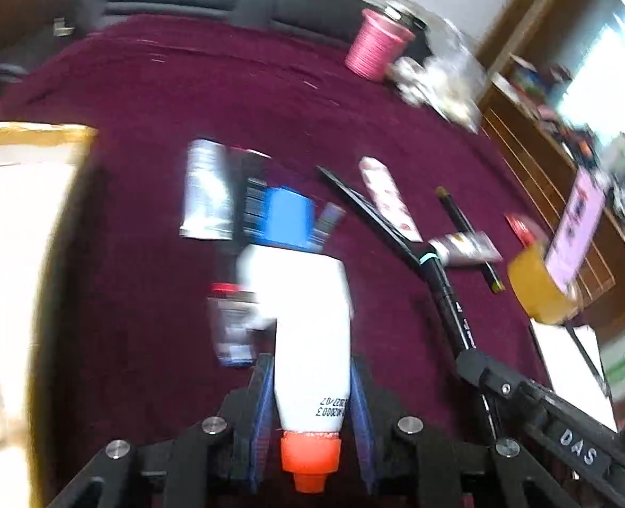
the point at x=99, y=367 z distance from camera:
142mm
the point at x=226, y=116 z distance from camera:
335mm
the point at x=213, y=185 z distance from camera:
240mm
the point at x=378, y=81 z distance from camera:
619mm
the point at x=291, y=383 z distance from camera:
96mm
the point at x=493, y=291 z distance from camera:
314mm
